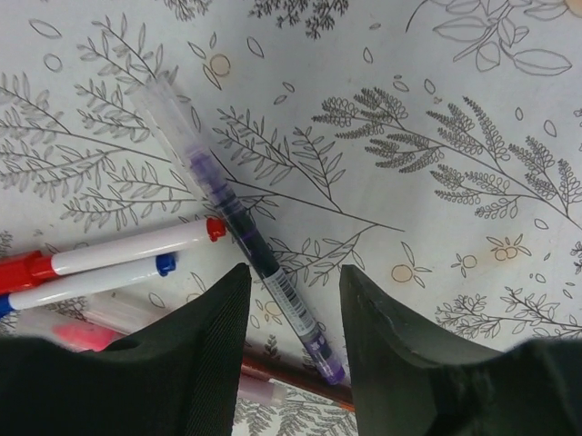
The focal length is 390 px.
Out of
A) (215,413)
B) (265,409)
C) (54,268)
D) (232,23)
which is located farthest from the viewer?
(265,409)

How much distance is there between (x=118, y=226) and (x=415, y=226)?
0.395 feet

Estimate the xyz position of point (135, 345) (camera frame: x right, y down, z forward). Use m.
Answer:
(-0.029, 0.024, 0.073)

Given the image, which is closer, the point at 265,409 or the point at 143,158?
the point at 143,158

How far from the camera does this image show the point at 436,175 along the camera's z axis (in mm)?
149

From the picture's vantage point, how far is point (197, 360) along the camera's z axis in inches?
2.81

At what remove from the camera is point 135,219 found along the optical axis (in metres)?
0.16

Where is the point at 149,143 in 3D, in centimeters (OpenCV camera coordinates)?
(-5.4, -2.8, 15.2)

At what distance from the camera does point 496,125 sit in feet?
0.47

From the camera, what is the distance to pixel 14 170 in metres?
0.16

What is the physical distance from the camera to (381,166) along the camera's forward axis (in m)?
0.15

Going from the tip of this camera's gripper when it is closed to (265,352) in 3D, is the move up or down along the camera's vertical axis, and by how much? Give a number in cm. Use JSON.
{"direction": "down", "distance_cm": 4.1}

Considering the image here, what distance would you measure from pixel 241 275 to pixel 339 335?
66 millimetres

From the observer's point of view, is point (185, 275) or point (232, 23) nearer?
point (232, 23)

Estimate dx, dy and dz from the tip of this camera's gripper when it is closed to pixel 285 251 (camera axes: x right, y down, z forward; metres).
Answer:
(-0.004, -0.006, 0.013)

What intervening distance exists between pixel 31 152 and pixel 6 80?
2.7cm

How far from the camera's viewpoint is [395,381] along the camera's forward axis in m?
0.06

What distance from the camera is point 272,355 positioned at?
0.578ft

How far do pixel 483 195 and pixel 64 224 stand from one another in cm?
16.9

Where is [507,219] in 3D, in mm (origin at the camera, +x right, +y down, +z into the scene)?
(85, 1, 152)

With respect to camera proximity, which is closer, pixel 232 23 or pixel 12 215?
pixel 232 23

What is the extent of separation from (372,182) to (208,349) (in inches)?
3.74

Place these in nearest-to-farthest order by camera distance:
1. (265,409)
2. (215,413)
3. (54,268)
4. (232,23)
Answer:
(215,413), (232,23), (54,268), (265,409)

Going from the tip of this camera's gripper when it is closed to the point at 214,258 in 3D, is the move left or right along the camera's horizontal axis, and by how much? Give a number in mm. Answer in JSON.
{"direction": "left", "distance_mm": 34}

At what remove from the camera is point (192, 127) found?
149mm

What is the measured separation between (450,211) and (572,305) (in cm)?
6.9

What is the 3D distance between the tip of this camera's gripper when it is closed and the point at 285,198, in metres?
0.03
